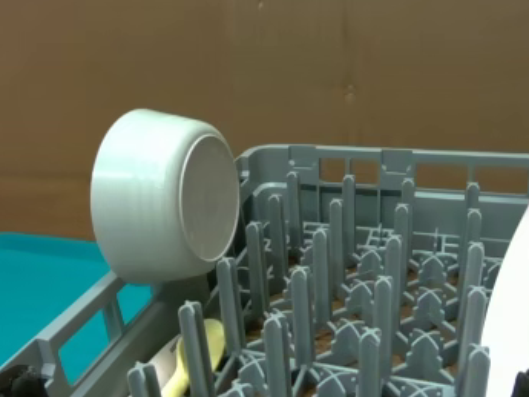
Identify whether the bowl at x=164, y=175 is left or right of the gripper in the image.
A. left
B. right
A.
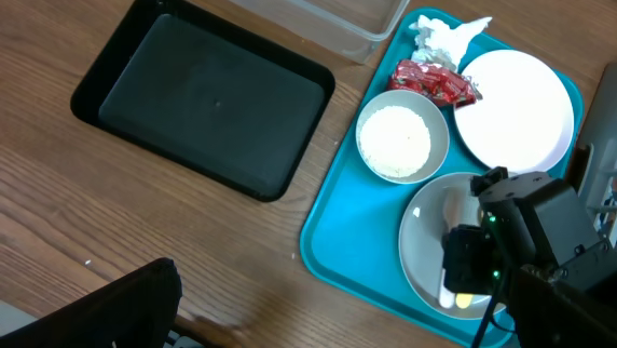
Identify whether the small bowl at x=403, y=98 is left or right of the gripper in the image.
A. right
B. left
A.
